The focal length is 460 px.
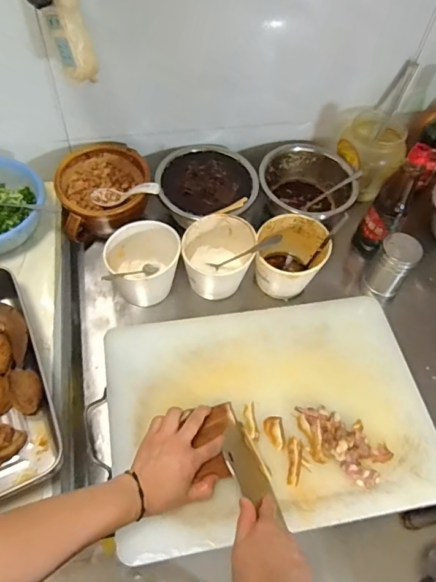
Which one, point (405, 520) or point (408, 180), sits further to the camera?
point (405, 520)

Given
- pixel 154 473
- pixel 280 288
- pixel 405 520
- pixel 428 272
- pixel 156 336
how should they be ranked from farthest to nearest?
pixel 405 520
pixel 428 272
pixel 280 288
pixel 156 336
pixel 154 473

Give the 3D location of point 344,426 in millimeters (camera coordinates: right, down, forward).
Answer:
(173, 185, 631)

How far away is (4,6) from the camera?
0.616 metres

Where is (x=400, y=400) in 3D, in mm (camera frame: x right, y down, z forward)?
(258, 155, 655)

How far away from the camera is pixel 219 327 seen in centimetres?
71.6

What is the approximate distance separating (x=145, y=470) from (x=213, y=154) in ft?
1.744

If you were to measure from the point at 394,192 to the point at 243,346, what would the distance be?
14.02 inches

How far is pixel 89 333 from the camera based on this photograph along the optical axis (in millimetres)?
704

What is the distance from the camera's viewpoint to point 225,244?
0.785 m

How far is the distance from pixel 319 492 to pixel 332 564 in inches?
33.82

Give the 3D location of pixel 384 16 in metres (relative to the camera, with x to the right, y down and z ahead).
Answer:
(0.264, -0.434, 0.738)

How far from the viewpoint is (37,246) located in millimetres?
718

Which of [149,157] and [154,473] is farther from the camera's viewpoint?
[149,157]

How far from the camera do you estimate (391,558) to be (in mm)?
1225

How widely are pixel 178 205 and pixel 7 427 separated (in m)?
0.425

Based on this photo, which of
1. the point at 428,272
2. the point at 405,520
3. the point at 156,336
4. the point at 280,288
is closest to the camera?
the point at 156,336

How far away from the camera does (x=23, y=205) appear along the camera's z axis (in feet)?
2.365

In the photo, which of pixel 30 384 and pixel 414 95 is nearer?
pixel 30 384

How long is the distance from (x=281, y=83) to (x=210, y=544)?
0.747 m

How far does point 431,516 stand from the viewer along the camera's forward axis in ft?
3.733

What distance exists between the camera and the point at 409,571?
3.965 feet

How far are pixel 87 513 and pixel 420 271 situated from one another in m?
0.722
